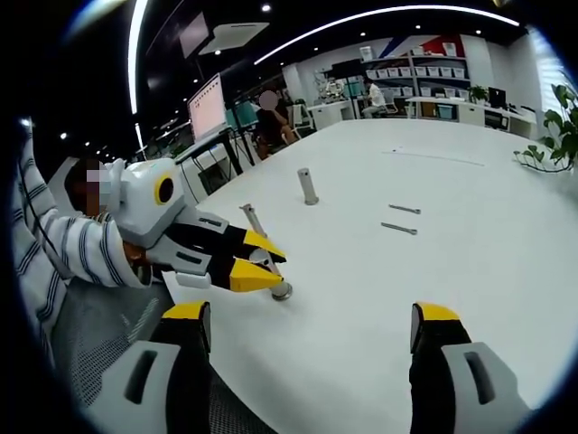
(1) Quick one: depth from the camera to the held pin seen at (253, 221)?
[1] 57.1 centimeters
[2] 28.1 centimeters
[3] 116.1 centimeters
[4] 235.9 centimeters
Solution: 2
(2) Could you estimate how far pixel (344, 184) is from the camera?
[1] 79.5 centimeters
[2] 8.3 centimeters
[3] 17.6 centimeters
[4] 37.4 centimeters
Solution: 4
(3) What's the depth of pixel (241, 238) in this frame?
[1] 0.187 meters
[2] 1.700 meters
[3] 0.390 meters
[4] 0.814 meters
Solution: 1
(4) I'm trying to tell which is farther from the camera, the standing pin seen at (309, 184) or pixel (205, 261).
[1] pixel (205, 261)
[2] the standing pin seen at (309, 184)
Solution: 2
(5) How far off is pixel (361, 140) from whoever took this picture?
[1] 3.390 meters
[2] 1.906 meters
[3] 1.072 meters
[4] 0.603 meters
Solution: 4
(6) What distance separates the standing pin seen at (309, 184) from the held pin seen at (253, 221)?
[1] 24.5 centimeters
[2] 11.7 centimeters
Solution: 2
